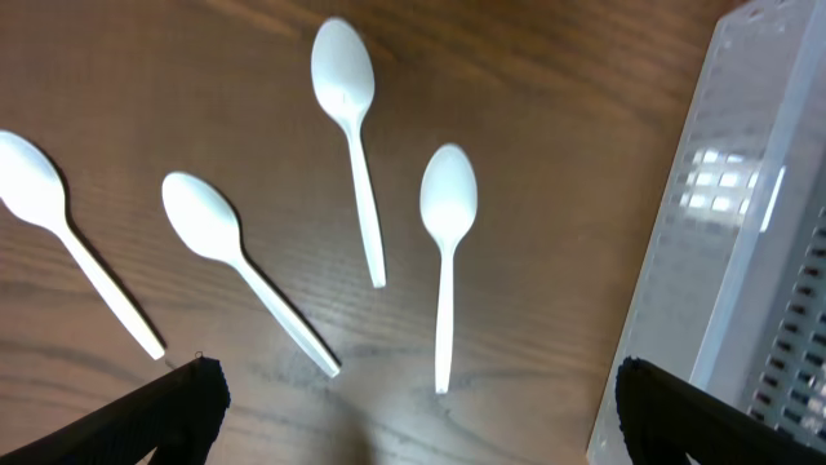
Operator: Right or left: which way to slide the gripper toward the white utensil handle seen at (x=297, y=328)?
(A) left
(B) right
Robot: A
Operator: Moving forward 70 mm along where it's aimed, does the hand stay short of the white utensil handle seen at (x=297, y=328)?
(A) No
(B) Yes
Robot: B
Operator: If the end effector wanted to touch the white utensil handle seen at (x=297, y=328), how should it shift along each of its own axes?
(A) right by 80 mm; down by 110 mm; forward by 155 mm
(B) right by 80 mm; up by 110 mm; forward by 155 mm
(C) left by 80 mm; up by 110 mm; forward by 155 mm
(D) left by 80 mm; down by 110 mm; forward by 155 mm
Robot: D
